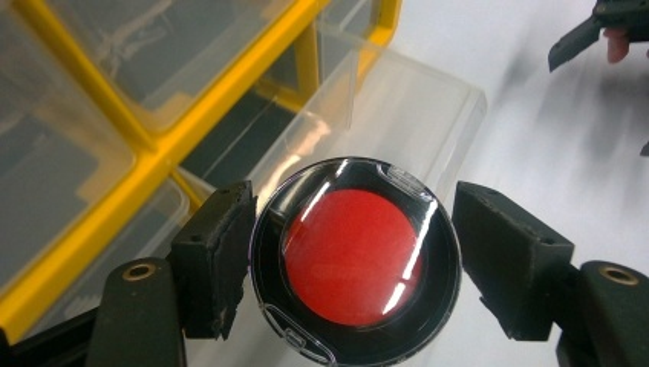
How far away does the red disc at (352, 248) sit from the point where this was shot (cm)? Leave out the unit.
8.2
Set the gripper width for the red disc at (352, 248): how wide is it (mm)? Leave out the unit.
33
